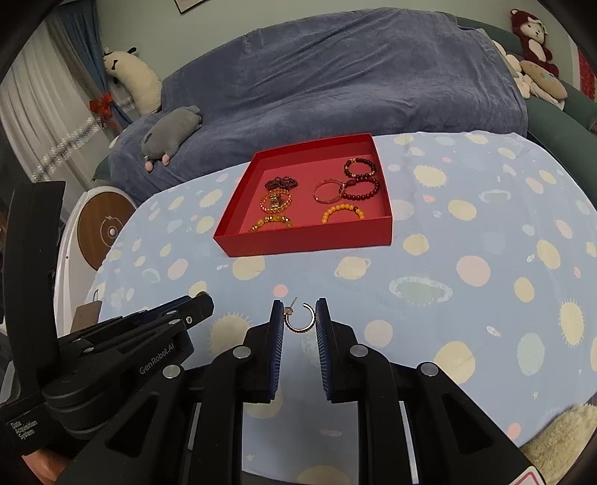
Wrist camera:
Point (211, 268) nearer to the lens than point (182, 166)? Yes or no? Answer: yes
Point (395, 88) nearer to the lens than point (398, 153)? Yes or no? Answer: no
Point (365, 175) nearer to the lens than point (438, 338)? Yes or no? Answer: no
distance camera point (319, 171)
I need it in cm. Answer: In camera coordinates, point (319, 171) has a depth of 42.8 cm.
